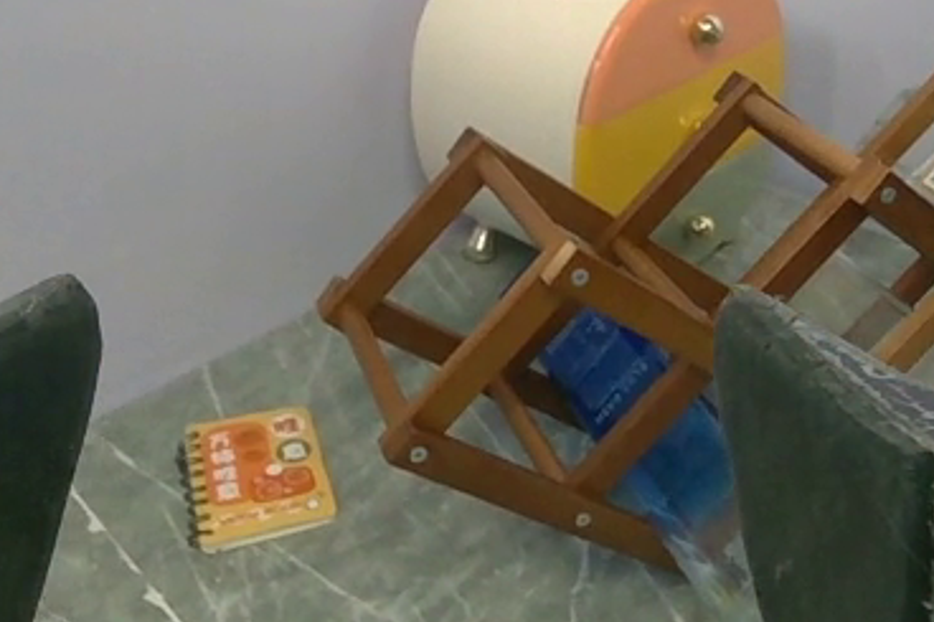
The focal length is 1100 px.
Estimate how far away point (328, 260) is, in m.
0.832
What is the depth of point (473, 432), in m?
0.650
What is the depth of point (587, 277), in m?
0.457
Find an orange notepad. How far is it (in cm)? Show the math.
Location: (249, 455)
Edge pixels: (190, 492), (323, 460)
Span in pixels = √((323 - 190)² + (492 - 460)²) = 137 px
True span ≈ 8.2 cm
Distance from the camera = focal length · true span / span in pixels = 1100 · 8.2 / 137 = 65.8 cm
